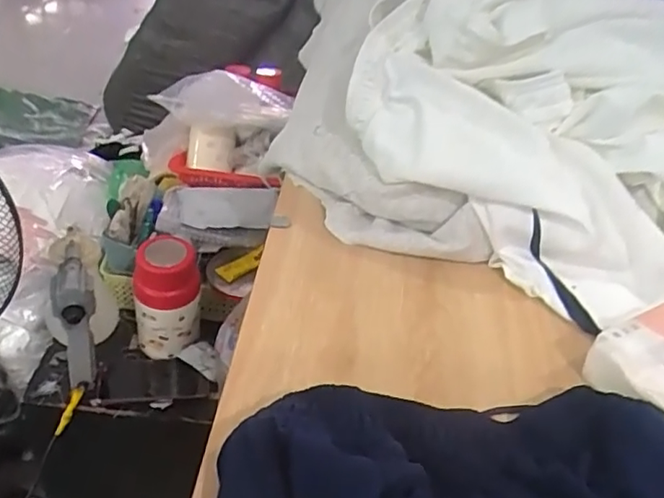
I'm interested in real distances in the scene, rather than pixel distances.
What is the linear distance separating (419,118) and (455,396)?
11.34 inches

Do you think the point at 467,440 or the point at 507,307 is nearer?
the point at 467,440

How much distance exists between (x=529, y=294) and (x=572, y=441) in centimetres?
18.9

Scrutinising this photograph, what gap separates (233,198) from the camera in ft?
3.475

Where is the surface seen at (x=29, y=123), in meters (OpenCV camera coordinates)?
(-1.347, -0.562, 2.492)

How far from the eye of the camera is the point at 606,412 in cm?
44.9

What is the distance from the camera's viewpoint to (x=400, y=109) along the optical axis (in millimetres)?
641

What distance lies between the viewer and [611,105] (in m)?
0.595

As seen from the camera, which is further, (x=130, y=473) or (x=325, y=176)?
(x=130, y=473)

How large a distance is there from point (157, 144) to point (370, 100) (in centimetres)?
69.3

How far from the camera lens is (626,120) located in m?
0.600

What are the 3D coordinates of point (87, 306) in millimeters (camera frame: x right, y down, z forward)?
(-342, 80, 787)

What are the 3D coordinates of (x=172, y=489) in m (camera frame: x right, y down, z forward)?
(-0.304, 0.458, 1.080)

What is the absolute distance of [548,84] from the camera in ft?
1.986

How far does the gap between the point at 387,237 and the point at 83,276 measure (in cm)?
45.7

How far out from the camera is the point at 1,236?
74.3 cm

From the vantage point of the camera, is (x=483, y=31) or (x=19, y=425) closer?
(x=483, y=31)

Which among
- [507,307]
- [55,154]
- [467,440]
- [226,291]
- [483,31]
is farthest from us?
[55,154]

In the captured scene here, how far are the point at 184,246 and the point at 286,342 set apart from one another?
38.7cm

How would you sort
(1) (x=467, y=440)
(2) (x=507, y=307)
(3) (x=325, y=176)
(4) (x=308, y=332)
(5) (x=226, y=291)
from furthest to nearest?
(5) (x=226, y=291) → (3) (x=325, y=176) → (2) (x=507, y=307) → (4) (x=308, y=332) → (1) (x=467, y=440)

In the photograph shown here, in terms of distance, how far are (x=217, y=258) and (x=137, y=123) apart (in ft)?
5.327

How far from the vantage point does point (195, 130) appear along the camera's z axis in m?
1.108

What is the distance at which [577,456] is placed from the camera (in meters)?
0.418
